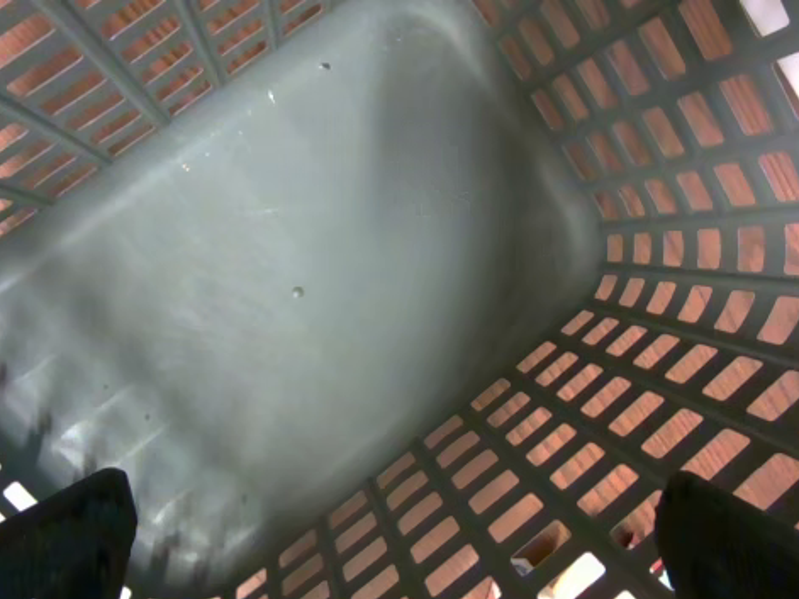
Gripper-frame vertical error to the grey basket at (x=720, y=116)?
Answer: up: 0.041 metres
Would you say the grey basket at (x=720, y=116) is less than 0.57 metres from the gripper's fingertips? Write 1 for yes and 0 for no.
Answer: 1
